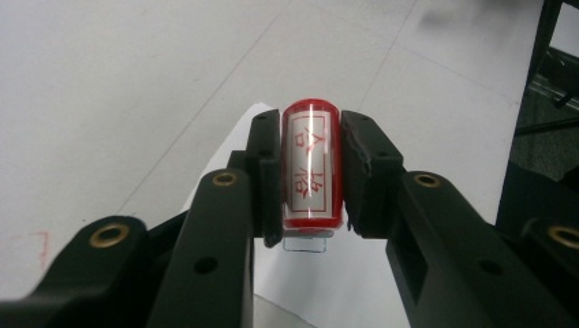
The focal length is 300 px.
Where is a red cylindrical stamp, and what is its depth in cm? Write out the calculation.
Location: (310, 133)
Edges: (309, 99), (313, 230)
Size in the image = sqrt((313 - 309)**2 + (230 - 99)**2) = 131 px
Real size ~ 4.7 cm
Depth = focal length * real size / size in the image = 300 * 4.7 / 131 = 10.8 cm
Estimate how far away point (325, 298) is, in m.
0.156
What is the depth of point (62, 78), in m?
0.194
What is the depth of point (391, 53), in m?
0.232
